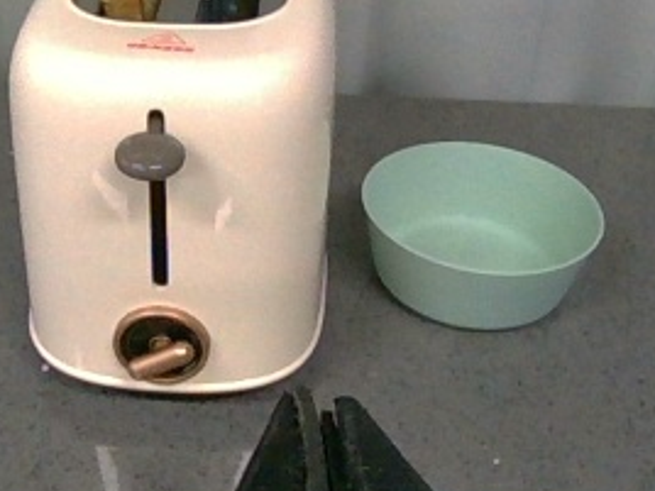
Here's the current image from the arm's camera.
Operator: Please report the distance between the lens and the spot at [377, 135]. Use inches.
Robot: 25.9
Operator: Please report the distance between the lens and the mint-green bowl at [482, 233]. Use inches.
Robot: 21.4
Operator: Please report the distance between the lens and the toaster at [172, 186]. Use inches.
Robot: 13.7
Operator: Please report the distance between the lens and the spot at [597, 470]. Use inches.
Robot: 16.5
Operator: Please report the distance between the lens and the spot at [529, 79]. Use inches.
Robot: 27.5
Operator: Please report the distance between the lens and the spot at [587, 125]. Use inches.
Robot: 27.2
